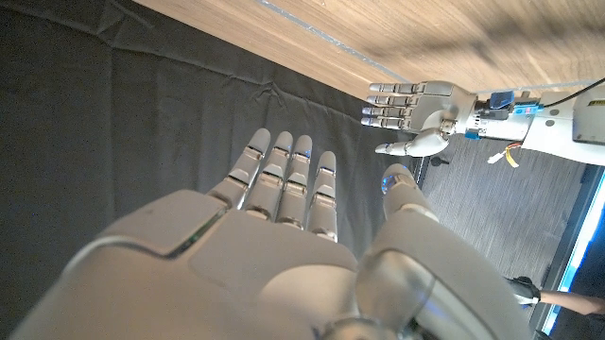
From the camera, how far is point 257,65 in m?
0.639

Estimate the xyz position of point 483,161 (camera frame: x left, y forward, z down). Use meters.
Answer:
(-1.358, 1.608, -0.116)

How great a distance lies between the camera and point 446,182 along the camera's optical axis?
1833 millimetres

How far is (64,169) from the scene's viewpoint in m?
0.516

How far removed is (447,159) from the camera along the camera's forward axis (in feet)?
6.019

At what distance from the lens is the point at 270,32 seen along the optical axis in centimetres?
48.2

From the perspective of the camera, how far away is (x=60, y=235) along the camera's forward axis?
1.776 ft

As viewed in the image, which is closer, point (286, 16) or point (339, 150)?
point (286, 16)

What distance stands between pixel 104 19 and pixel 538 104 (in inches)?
33.19

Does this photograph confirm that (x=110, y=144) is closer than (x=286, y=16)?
No

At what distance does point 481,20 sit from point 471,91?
0.287m

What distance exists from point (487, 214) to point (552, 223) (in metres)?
0.317

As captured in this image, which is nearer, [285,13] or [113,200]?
[285,13]

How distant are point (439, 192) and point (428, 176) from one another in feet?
0.545

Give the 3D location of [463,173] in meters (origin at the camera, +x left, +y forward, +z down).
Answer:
(-1.290, 1.721, -0.032)

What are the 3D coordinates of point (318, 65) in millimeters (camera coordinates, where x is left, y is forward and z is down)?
(-34, 604, -298)

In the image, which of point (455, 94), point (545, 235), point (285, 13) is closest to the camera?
point (455, 94)

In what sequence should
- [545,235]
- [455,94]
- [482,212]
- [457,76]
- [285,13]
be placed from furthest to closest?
[482,212], [545,235], [457,76], [285,13], [455,94]

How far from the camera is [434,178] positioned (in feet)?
6.338

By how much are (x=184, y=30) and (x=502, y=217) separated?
2.043m

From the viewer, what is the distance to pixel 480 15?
29.3 centimetres

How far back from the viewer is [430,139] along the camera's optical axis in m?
0.370

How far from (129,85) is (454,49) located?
73.0 centimetres
